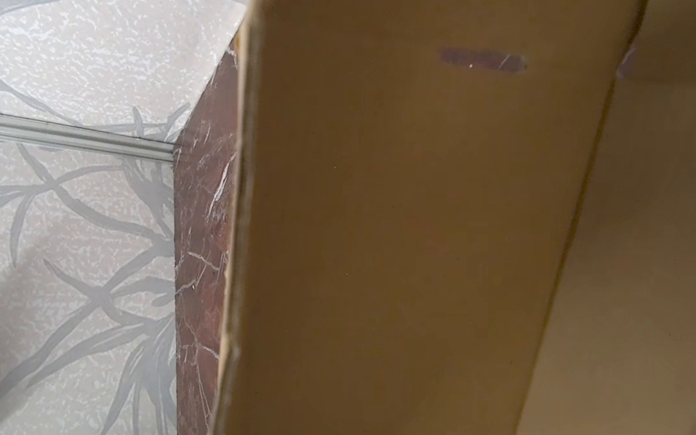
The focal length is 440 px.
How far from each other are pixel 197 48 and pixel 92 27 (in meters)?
0.160

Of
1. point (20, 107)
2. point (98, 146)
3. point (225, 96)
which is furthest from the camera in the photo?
point (98, 146)

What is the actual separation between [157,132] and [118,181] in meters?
0.123

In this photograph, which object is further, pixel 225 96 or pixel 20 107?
pixel 20 107

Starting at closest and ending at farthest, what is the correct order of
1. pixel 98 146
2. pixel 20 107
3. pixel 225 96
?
pixel 225 96
pixel 20 107
pixel 98 146

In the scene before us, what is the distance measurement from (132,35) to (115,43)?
1.26 inches

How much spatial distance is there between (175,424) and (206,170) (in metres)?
0.430

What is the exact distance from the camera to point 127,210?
2.580 feet

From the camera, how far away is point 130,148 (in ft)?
2.644

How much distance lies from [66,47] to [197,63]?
205 millimetres

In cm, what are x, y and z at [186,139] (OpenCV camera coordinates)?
(-29.1, -13.2, 74.3)

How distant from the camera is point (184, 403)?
634mm

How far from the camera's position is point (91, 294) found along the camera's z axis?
69.9cm

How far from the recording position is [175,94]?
73.4 cm

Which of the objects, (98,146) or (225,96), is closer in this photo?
(225,96)

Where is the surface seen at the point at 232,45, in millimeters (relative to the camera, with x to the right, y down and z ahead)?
(-166, -231, 606)

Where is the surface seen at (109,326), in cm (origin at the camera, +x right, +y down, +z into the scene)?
(-42.3, 18.4, 70.4)

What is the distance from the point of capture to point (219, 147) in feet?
1.978

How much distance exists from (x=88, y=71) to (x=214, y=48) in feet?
0.698

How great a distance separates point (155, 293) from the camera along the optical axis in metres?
0.775

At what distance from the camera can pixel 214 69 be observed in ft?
2.295

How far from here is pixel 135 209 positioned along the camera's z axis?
0.796 meters
